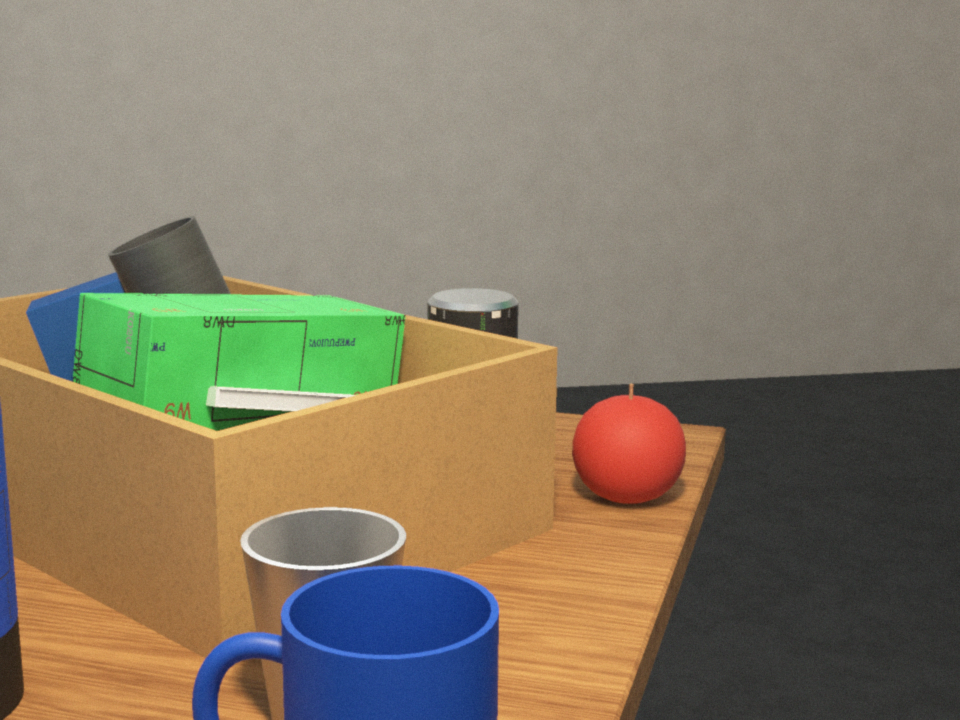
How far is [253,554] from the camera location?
57.4 cm

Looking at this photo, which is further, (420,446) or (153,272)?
(153,272)

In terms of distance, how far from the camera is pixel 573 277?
3.496 m

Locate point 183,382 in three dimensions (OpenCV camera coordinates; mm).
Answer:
(-170, 13, 755)

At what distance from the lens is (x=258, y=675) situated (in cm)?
65.3

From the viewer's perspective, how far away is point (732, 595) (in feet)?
7.435

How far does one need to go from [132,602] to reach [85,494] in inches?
2.57

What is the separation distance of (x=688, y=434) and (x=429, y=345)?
0.267 meters

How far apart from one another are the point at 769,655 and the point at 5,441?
1.524 meters

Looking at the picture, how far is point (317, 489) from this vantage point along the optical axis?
0.687 metres

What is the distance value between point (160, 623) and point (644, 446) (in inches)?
12.99

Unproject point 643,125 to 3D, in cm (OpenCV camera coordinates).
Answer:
(42.6, -61.0, 343.5)

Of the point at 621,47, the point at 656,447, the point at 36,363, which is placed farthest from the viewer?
the point at 621,47

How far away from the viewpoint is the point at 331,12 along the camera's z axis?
3204 mm

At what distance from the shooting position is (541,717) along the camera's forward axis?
2.022ft

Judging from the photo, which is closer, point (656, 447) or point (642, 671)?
point (642, 671)

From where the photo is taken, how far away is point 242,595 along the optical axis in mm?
662

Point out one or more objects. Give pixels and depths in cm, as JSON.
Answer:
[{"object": "box", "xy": [231, 349], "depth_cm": 77.5}]
